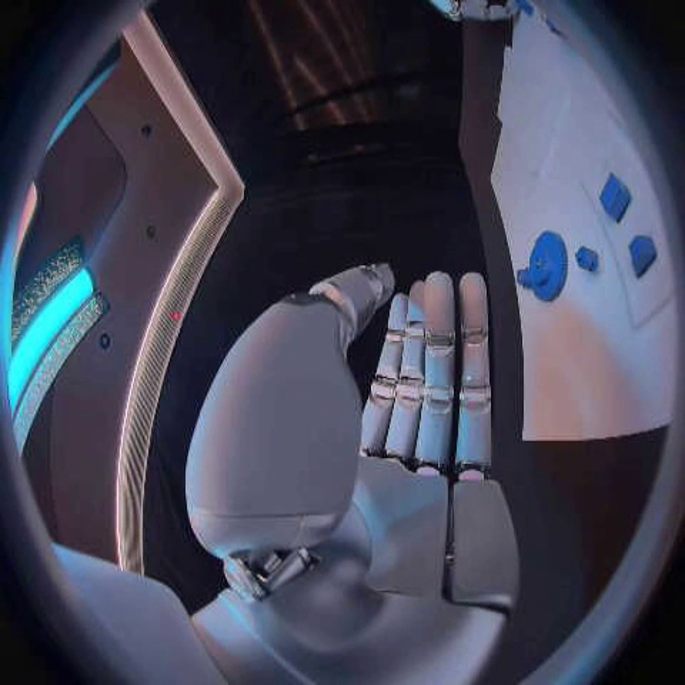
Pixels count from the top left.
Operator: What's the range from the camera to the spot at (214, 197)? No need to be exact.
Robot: approx. 1.4 m
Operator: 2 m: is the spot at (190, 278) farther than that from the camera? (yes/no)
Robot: no
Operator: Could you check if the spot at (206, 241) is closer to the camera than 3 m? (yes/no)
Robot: yes
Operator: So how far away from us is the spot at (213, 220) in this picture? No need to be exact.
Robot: approx. 1.4 m
